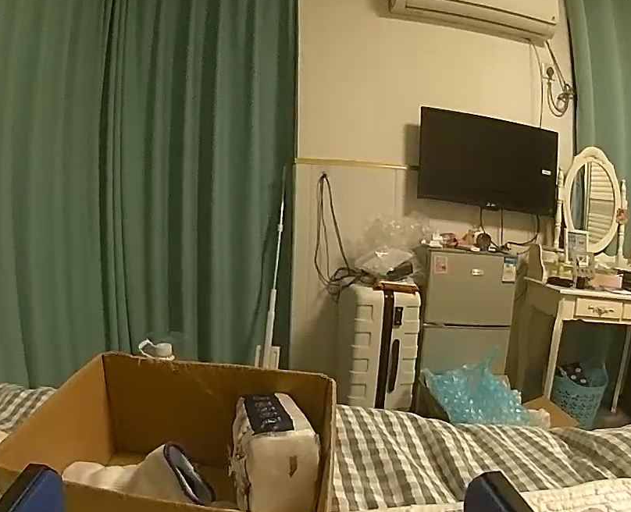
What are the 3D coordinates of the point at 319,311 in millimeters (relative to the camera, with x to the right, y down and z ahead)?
(20, 245, 2146)

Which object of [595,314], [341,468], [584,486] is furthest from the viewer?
[595,314]

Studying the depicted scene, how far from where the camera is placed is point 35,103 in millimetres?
1413

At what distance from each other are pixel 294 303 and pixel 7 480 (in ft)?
6.356

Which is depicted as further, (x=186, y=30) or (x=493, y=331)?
(x=186, y=30)

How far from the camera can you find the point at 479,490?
0.092 metres

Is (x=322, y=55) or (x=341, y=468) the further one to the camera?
(x=322, y=55)

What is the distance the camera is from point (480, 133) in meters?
2.050

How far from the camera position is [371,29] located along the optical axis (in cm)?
207.4

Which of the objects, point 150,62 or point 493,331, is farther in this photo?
point 150,62

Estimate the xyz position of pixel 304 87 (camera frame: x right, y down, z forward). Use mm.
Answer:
(-34, -770, 2095)

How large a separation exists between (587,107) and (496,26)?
1.935ft

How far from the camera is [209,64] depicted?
2.092 meters

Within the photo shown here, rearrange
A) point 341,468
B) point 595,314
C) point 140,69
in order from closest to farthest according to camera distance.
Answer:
point 341,468, point 595,314, point 140,69

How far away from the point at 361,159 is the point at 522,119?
0.827 metres

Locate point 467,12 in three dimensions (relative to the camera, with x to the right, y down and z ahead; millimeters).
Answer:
(723, -1154, 1974)

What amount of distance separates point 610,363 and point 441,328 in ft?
3.617

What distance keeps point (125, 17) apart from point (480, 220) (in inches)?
75.24

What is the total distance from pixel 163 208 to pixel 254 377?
6.165ft

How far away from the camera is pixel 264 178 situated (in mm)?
2165

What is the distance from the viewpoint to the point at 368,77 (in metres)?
2.088

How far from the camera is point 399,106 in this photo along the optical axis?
2095mm

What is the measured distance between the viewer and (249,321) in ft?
7.184
